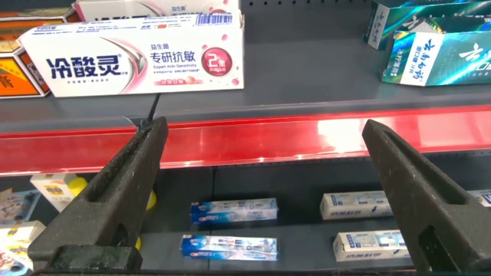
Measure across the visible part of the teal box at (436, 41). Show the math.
Actual size ≈ 6.3 cm
Edges: (436, 18), (436, 85)
Size in the image = 85 - 18 = 67 px
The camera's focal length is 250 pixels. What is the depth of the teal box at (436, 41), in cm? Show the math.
Depth = focal length · actual size / size in the image = 250 · 6.3 / 67 = 23.5 cm
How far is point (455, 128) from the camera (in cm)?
22.7
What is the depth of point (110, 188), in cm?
8.6
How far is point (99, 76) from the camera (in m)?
0.241
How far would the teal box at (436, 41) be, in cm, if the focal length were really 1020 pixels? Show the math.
Depth = focal length · actual size / size in the image = 1020 · 6.3 / 67 = 95.9 cm
